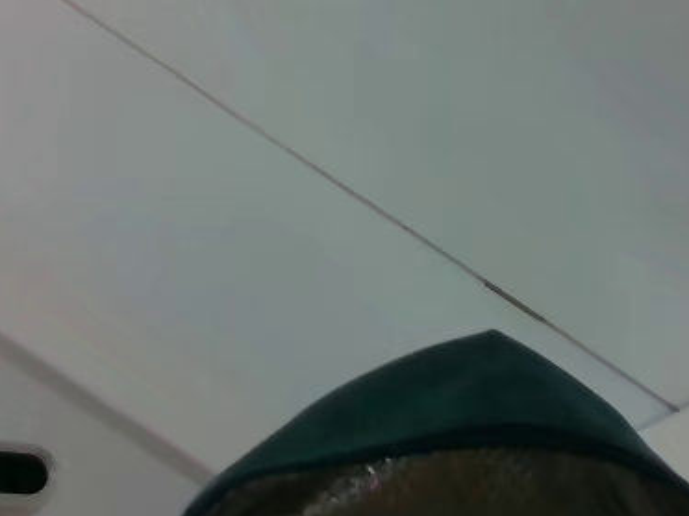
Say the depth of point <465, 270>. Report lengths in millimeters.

693

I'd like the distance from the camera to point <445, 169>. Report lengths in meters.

0.627

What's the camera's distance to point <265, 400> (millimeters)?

1025

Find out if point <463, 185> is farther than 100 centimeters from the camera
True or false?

False

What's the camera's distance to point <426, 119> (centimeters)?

60.2

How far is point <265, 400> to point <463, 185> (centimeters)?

45.3

